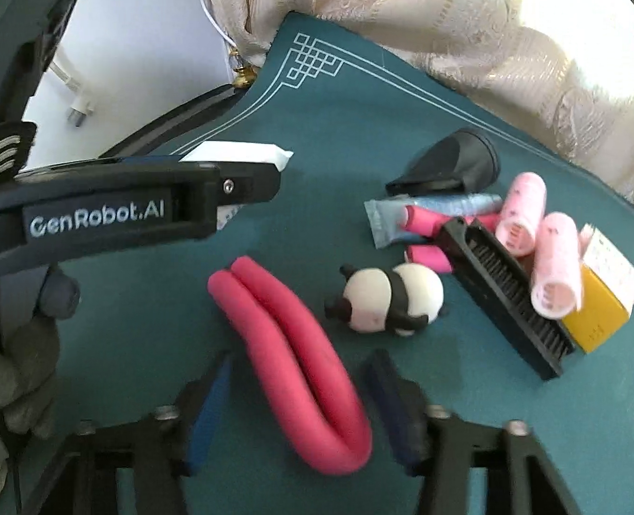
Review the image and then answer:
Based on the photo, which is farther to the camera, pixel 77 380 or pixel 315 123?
pixel 315 123

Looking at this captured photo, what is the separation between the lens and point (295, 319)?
110 mm

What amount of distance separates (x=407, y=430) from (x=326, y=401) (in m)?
0.033

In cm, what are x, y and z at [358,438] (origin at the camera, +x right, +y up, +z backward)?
(1.5, -6.0, -8.2)

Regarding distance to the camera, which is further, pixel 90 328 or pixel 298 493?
pixel 90 328

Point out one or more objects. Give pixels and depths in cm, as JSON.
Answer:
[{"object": "folded pink foam roller", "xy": [292, 366], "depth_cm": 9.5}, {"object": "panda toy", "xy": [389, 301], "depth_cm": 11.0}]

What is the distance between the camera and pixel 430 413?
7.2cm

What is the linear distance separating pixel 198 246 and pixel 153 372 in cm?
8.4

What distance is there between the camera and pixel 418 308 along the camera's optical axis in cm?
11.1

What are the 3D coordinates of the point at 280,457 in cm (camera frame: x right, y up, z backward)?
(-1.4, -7.8, -9.2)

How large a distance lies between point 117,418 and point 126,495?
4.1 cm

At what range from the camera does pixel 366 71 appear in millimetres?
313

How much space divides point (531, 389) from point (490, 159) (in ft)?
0.445

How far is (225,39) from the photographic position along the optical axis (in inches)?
15.39

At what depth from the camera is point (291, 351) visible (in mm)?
104

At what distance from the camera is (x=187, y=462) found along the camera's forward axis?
5.4 cm

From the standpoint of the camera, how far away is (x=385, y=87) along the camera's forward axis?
313mm

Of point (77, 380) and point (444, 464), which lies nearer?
point (444, 464)
